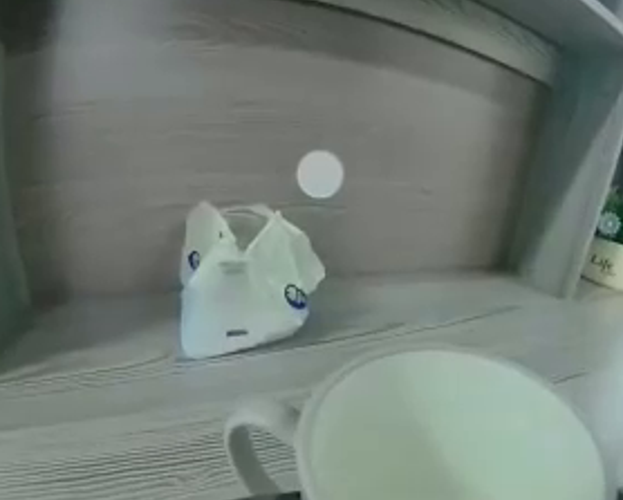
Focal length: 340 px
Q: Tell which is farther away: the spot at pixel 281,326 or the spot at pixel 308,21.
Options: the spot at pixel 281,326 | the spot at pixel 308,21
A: the spot at pixel 308,21
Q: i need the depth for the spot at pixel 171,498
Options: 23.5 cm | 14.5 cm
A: 14.5 cm
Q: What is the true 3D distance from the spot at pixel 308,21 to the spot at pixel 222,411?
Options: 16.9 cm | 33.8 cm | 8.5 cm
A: 33.8 cm
